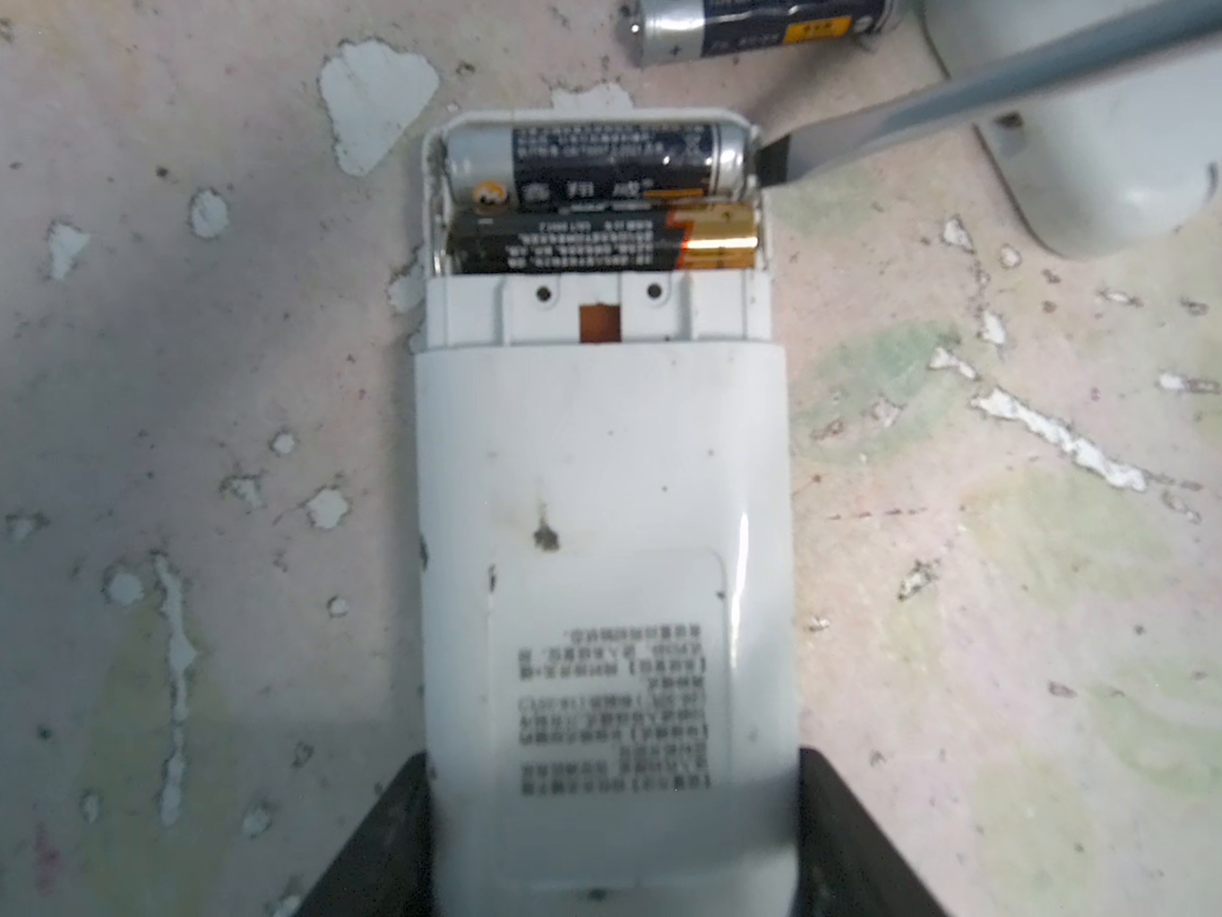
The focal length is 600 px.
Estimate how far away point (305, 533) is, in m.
0.098
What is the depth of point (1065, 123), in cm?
8.8
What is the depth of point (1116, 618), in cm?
10.2
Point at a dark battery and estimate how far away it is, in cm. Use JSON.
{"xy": [554, 168], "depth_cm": 8.7}
